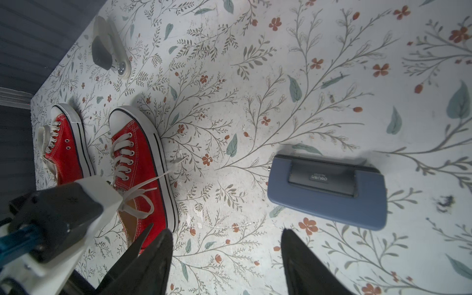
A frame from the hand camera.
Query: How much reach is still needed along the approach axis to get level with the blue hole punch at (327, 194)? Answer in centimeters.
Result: 5.4 centimetres
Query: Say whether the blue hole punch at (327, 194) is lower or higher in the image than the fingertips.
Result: higher
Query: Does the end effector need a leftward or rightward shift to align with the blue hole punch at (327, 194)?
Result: right
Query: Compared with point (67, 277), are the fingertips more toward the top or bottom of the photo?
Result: top
